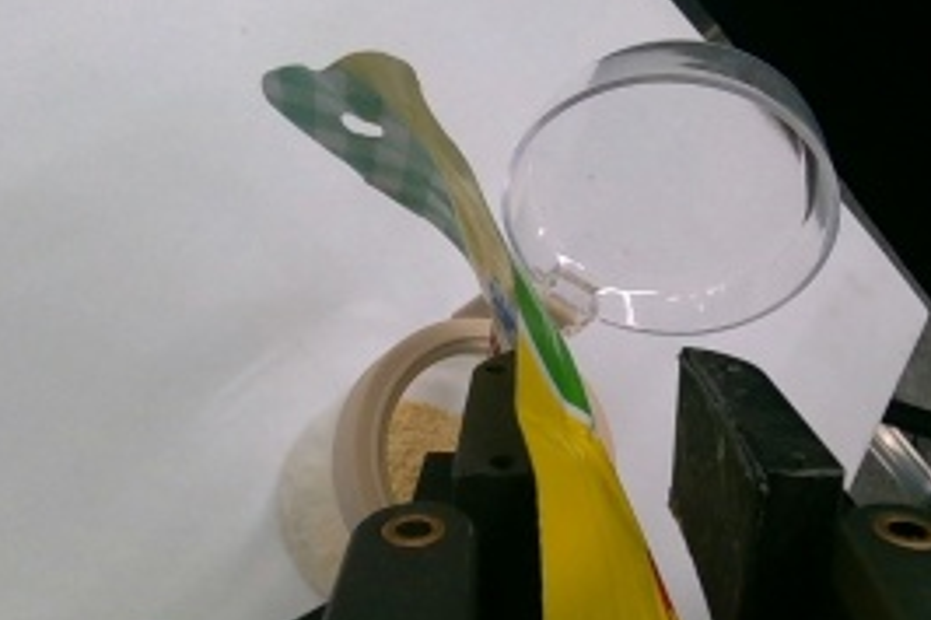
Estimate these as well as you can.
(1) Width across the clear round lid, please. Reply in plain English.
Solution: For the clear round lid, the width is 7.6 centimeters.
